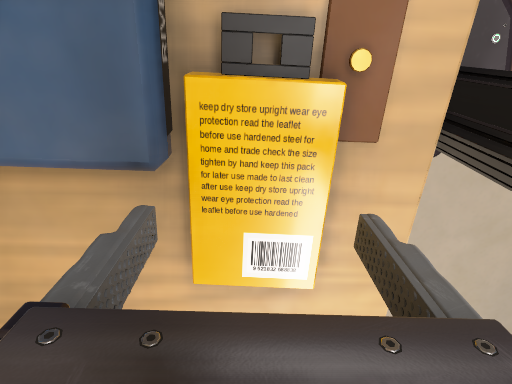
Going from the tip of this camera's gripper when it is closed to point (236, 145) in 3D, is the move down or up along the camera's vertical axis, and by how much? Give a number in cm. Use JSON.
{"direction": "up", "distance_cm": 4.3}

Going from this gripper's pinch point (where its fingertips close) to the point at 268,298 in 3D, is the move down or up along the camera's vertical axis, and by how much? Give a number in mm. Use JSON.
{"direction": "down", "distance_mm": 63}

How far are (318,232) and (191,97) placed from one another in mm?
105

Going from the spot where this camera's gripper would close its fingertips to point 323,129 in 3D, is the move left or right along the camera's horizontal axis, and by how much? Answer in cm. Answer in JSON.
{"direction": "right", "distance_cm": 3.4}

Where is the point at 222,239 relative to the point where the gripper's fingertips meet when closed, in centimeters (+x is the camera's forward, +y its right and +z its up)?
(3.0, -2.1, -1.1)

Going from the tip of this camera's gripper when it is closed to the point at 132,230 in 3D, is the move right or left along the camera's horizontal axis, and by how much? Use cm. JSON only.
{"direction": "left", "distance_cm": 5.3}

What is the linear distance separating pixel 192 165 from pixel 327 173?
0.074m

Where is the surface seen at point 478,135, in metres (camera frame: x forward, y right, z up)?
(0.546, 0.383, 0.097)

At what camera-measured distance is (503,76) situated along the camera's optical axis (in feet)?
1.998

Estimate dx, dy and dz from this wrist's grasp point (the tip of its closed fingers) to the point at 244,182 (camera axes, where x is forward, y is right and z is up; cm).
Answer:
(1.4, -0.7, 2.3)

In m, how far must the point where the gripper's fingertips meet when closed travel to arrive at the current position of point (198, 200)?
0.041

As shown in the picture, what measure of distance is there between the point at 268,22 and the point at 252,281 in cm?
15.0

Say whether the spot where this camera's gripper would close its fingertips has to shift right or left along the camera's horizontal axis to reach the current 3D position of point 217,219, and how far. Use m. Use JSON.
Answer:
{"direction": "left", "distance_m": 0.023}

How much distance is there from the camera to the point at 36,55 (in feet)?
0.455

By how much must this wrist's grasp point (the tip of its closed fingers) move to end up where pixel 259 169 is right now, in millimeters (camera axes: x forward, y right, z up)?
(10, 1, 30)

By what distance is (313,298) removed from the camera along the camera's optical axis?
0.242 metres

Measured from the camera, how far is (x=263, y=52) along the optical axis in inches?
6.63

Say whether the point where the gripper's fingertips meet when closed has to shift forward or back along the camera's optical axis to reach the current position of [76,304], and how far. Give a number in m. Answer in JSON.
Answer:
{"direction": "back", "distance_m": 0.071}

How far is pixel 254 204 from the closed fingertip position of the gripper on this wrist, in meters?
0.022

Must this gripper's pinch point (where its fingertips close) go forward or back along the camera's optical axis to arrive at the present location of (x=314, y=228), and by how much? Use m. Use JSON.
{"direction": "forward", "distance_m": 0.026}
